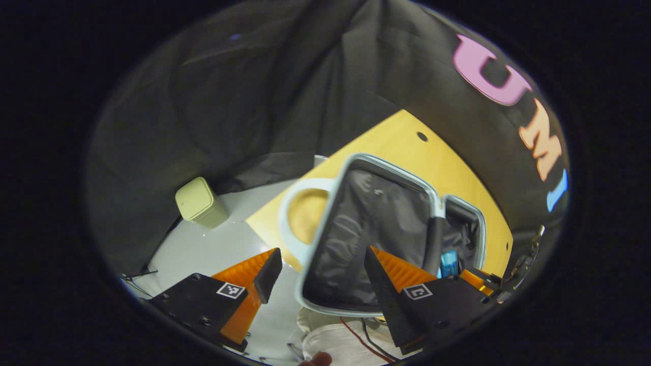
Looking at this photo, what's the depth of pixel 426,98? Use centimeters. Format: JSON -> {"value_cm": 47.0}
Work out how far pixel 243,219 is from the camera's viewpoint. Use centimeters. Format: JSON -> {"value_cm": 81.9}
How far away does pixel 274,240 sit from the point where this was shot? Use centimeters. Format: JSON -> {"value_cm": 23.3}
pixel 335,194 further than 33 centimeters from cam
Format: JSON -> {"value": false}
